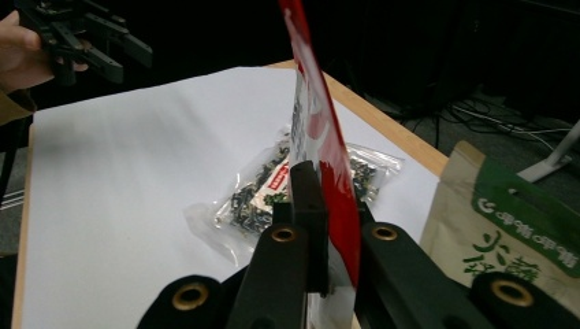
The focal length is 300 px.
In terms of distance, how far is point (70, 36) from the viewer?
0.32 m

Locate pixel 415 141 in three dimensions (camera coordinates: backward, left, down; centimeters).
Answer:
(-51.4, -21.7, -3.9)

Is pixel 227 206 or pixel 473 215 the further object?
pixel 227 206

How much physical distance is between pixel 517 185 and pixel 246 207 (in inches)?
10.41

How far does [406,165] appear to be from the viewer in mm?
447

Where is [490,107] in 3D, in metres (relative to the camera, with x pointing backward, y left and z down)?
(-1.857, -1.262, -0.358)

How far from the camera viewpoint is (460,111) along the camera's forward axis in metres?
1.81

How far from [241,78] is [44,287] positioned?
1.580 ft

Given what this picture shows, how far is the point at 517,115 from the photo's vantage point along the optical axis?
1.80m

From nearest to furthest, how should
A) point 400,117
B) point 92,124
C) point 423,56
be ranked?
point 92,124
point 423,56
point 400,117

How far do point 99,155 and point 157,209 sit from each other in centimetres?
15.7

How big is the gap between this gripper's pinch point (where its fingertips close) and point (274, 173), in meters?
0.29

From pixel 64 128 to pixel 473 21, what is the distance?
1.60m

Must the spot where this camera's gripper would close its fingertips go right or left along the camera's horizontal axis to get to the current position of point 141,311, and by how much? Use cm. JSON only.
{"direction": "left", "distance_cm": 15.2}

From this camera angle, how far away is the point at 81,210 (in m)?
0.37

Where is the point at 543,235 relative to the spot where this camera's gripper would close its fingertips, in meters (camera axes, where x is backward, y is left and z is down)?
(-0.069, -0.147, 0.037)

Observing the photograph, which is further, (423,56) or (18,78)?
(423,56)

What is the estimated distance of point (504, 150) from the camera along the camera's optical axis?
1.55 meters

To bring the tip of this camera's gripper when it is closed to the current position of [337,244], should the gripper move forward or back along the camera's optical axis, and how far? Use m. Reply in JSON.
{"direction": "back", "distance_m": 0.039}

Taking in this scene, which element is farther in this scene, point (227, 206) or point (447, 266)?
point (227, 206)

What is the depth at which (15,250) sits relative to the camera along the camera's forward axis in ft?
3.46

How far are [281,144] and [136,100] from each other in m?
0.31

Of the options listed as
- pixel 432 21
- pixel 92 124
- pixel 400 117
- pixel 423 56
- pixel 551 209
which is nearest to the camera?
pixel 551 209

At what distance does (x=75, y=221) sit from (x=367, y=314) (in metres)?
0.41

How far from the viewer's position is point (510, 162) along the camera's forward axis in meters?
1.49

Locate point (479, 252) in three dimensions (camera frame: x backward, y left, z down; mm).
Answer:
(-228, -147, 68)

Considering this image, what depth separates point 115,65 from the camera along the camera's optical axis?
1.039ft
